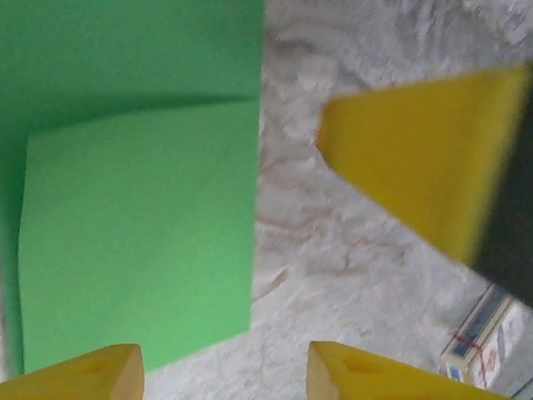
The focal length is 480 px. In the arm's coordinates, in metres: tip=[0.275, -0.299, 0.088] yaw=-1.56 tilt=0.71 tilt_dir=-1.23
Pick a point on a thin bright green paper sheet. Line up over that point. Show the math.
Thin bright green paper sheet: pixel (118, 4)
Spot straight below the gripper: (71, 260)
Gap right in the image ≈ 0.018 m
Gap up in the image ≈ 0.076 m
Image right, in the arm's axes = (cos(yaw), sin(yaw)) = (cos(-1.56), sin(-1.56)) = (0.011, -1.000)
Image up, in the arm's axes = (-sin(yaw), cos(yaw)) = (1.000, 0.011)
Move = gap right × image right + gap up × image up = 0.018 × (0.011, -1.000) + 0.076 × (1.000, 0.011) = (0.076, -0.017) m
Goal = tip + move = (0.275, -0.299) + (0.076, -0.017) = (0.351, -0.316) m
Distance to move = √(0.076² + (-0.017)²) = 0.078 m
Lined up already (within 0.02 m)? 0.078 ≥ 0.02, so no
